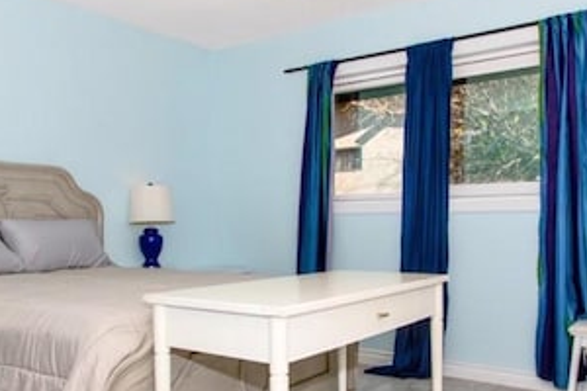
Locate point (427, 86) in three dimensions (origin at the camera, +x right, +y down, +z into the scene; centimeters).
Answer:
(83, -66, 361)

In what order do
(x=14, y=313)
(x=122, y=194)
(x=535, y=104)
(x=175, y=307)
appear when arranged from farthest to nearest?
(x=122, y=194)
(x=535, y=104)
(x=14, y=313)
(x=175, y=307)

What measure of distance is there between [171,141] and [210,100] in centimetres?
58

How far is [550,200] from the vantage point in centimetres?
312

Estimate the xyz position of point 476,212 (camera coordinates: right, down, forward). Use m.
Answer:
(1.12, 0.11, 3.50)

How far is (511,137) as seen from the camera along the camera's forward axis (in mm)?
3487

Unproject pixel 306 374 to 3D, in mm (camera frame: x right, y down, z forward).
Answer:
(58, 789, 2479)

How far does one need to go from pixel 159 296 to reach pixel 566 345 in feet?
7.70

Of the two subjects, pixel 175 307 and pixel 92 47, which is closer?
pixel 175 307

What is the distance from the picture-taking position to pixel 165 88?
4510 millimetres

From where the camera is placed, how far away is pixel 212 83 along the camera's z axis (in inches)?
193

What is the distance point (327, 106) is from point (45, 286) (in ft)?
7.48

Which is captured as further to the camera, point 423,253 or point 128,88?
point 128,88

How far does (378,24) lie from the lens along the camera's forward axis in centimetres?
398

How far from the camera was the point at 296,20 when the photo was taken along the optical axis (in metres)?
4.19

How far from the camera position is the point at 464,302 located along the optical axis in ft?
11.5

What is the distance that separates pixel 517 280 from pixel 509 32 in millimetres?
1453

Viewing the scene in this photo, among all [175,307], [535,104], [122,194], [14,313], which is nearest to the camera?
[175,307]

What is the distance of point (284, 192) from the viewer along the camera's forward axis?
4.41 m

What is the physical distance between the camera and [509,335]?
3.33m

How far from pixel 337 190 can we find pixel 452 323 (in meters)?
1.25

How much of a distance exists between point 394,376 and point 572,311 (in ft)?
3.73

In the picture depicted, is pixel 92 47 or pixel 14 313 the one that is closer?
pixel 14 313
